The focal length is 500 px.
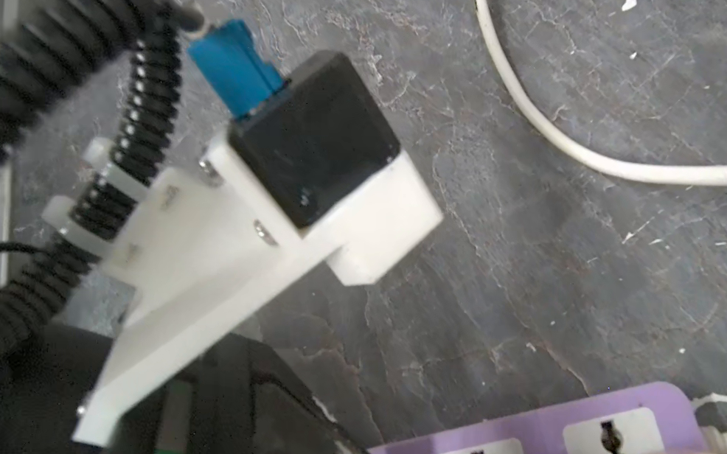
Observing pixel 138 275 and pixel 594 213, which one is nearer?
pixel 138 275

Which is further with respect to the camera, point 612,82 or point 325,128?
point 612,82

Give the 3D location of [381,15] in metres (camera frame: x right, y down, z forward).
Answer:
(0.013, -0.118, 0.306)

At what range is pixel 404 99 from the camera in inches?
11.01

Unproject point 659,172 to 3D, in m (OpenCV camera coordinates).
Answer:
(0.122, -0.021, 0.187)

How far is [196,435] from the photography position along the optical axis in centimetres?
12.2

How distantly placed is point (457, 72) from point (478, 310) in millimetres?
128

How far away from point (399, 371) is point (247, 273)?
0.127 metres

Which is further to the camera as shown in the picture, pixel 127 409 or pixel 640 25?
pixel 640 25

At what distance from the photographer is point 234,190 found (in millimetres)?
120

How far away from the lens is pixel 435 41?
289mm

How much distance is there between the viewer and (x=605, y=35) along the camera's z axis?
0.853 ft

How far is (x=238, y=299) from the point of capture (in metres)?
0.113

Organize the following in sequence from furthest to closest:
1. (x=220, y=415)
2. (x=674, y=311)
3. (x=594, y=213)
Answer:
(x=594, y=213)
(x=674, y=311)
(x=220, y=415)

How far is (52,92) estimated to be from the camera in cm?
7.9

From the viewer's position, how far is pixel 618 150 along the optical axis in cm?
23.3

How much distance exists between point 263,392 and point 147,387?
0.038 metres

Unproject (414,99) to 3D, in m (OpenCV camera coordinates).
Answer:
(0.030, -0.065, 0.277)

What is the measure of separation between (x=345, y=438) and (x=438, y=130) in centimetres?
16.3

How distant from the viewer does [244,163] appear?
0.111 metres

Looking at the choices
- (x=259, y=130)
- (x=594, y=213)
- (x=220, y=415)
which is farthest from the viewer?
(x=594, y=213)

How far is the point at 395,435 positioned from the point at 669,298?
135 mm

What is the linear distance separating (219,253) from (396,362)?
12.7cm
